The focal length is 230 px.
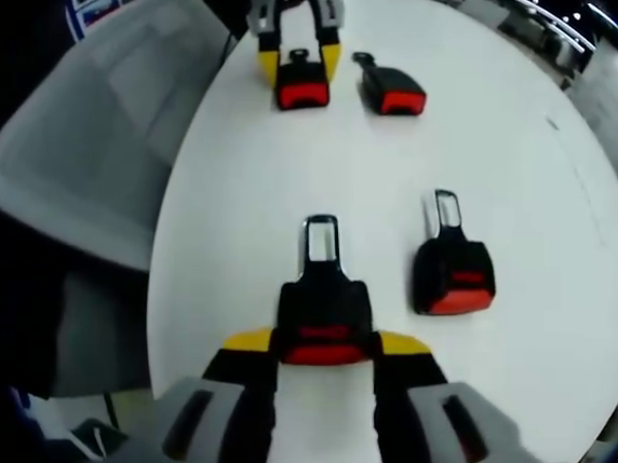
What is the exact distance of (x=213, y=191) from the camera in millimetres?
167

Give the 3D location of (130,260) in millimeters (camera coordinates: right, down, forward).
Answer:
(-144, 23, 141)

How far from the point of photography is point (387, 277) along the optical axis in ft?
0.441

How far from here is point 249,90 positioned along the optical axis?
0.724 feet

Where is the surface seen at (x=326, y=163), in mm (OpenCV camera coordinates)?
(13, -52, 170)

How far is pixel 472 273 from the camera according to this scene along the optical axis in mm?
101

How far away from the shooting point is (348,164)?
0.169 meters

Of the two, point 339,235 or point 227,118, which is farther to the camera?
point 227,118

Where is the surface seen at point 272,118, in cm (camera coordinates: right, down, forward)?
(-3.5, -10.7, 19.6)

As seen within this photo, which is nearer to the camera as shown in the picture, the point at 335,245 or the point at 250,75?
the point at 335,245

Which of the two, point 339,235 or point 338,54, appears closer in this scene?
point 339,235

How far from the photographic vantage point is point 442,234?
126 mm

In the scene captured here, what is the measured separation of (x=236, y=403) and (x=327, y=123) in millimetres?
205

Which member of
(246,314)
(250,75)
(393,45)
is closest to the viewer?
(246,314)

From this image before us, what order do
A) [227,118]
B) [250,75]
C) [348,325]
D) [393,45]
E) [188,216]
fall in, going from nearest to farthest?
[348,325], [188,216], [227,118], [250,75], [393,45]

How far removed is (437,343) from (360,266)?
0.073 metres

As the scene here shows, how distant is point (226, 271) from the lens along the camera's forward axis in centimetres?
14.2

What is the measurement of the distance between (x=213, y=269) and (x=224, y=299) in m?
0.022

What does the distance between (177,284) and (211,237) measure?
0.042 meters

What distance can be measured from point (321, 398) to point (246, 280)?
0.088m

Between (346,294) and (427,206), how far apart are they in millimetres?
92

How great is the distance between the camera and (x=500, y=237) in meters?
0.137

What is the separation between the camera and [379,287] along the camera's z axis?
13.3 cm
